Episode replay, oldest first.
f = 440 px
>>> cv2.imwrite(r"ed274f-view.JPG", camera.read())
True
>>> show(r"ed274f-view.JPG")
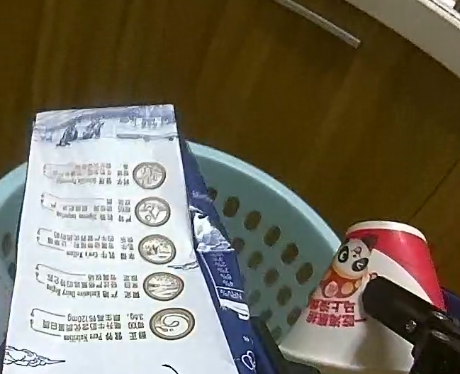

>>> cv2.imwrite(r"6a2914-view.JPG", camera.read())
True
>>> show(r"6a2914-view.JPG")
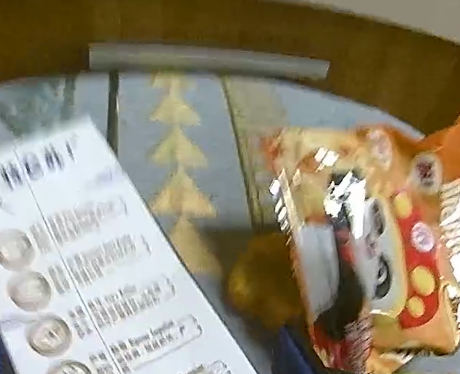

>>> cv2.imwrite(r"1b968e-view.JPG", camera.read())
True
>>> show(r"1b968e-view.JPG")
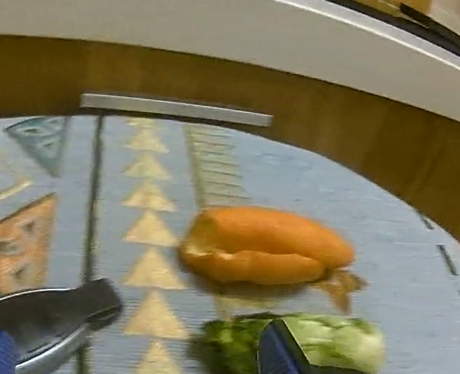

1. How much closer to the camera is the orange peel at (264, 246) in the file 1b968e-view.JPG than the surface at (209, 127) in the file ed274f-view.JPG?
475mm
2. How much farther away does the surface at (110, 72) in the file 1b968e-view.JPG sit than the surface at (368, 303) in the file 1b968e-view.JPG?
62mm
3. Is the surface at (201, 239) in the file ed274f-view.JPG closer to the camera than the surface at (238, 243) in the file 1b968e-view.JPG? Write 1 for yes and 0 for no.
1
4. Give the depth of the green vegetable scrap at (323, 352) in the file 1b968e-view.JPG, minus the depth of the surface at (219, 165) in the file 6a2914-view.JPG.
-26mm
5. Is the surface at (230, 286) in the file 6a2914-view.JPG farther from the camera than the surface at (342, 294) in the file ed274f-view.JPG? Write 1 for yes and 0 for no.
0
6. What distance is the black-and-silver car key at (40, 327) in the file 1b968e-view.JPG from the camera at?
144mm
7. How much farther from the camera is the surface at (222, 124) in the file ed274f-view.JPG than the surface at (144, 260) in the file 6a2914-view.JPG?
542mm
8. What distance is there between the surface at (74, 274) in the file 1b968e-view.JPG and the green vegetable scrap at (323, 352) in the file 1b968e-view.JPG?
115mm
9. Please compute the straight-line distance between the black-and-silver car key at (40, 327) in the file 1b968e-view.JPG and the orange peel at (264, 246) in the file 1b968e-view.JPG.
104mm
